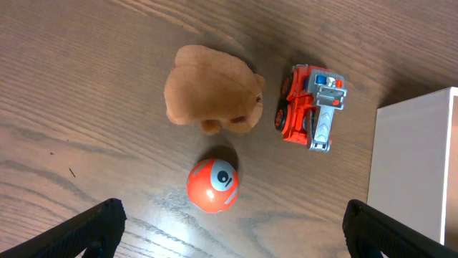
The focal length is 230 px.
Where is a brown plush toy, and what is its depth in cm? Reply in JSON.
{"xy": [213, 86], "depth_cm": 21.5}
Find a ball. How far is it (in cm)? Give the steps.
Pixel: (212, 185)
Edge pixels: (212, 159), (212, 212)
Size in the image = 212 − 159 = 53 px
Physical size ≈ 5.5 cm
Distance = focal length × physical size / size in the image = 230 × 5.5 / 53 = 23.9 cm
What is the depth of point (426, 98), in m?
0.239
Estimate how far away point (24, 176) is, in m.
0.277
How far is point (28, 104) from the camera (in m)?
0.286
